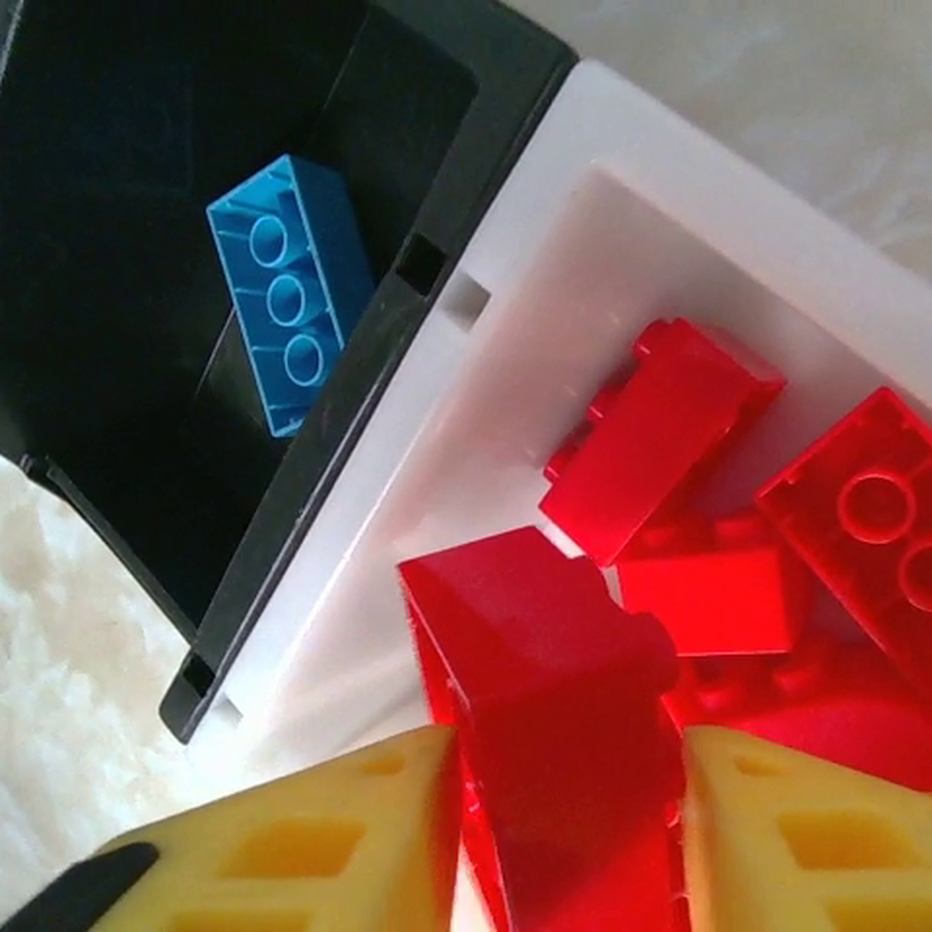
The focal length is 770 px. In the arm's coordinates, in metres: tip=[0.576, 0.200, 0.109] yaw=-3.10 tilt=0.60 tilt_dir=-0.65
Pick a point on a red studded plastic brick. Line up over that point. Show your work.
Red studded plastic brick: at (531, 680)
Spot straight below the gripper: (572, 762)
Offset right in the picture ≈ 0.002 m
Offset up in the picture ≈ 0.014 m
Picture right, in the arm's axes = (cos(yaw), sin(yaw)) = (cos(-3.10), sin(-3.10)) = (-0.999, -0.042)
Picture up, in the arm's axes = (-sin(yaw), cos(yaw)) = (0.042, -0.999)
Move = offset right · picture right + offset up · picture up = 0.002 · (-0.999, -0.042) + 0.014 · (0.042, -0.999) = (-0.001, -0.014) m
New position = tip + move = (0.576, 0.200) + (-0.001, -0.014) = (0.575, 0.186) m
Length of the move = √((-0.001)² + (-0.014)²) = 0.014 m
Lined up before the move (within 0.02 m)? 0.014 < 0.02, so yes
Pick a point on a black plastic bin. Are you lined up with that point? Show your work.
Black plastic bin: at (63, 255)
Spot straight below the gripper: (572, 762)
Offset right in the picture ≈ -0.152 m
Offset up in the picture ≈ 0.080 m
Picture right, in the arm's axes = (cos(yaw), sin(yaw)) = (cos(-3.10), sin(-3.10)) = (-0.999, -0.042)
Picture up, in the arm's axes = (-sin(yaw), cos(yaw)) = (0.042, -0.999)
Move = offset right · picture right + offset up · picture up = -0.152 · (-0.999, -0.042) + 0.080 · (0.042, -0.999) = (0.155, -0.074) m
New position = tip + move = (0.576, 0.200) + (0.155, -0.074) = (0.731, 0.126) m
Length of the move = √(0.155² + (-0.074)²) = 0.172 m
Lined up (within 0.02 m)? 0.172 ≥ 0.02, so no
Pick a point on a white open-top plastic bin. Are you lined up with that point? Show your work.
White open-top plastic bin: at (723, 255)
Spot straight below the gripper: (572, 762)
Offset right in the picture ≈ 0.015 m
Offset up in the picture ≈ 0.061 m
Picture right, in the arm's axes = (cos(yaw), sin(yaw)) = (cos(-3.10), sin(-3.10)) = (-0.999, -0.042)
Picture up, in the arm's axes = (-sin(yaw), cos(yaw)) = (0.042, -0.999)
Move = offset right · picture right + offset up · picture up = 0.015 · (-0.999, -0.042) + 0.061 · (0.042, -0.999) = (-0.012, -0.062) m
New position = tip + move = (0.576, 0.200) + (-0.012, -0.062) = (0.564, 0.138) m
Length of the move = √((-0.012)² + (-0.062)²) = 0.063 m
Lined up (within 0.02 m)? 0.063 ≥ 0.02, so no
